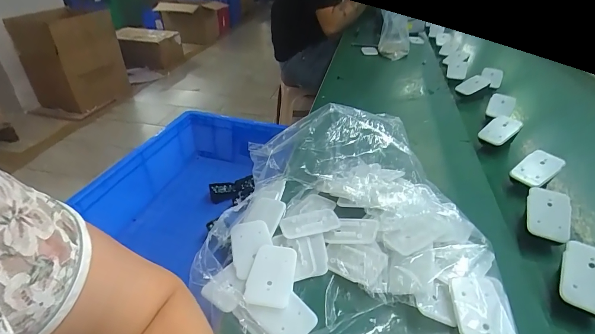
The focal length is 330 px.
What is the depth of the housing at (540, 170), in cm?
46.0
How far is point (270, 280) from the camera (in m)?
0.330
